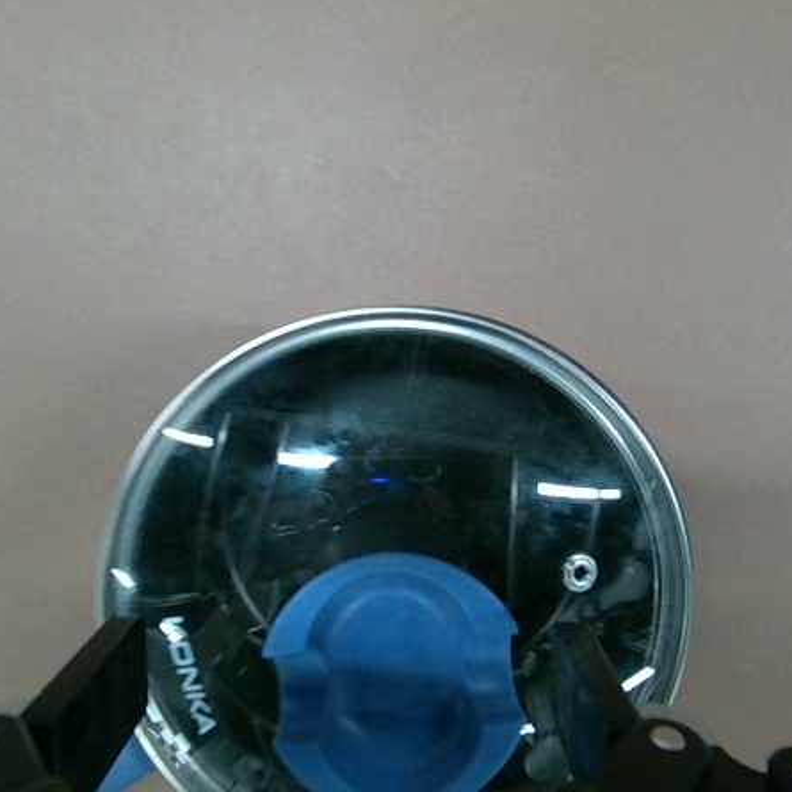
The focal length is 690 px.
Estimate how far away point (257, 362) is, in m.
0.18
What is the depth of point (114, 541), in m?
0.20
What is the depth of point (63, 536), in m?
0.29
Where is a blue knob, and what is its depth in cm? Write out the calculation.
Location: (390, 675)
Endpoints: (276, 672), (511, 672)
Size in pixels = 511 - 276 = 235 px
Physical size ≈ 5.2 cm
Depth = focal length × physical size / size in pixels = 690 × 5.2 / 235 = 15.3 cm
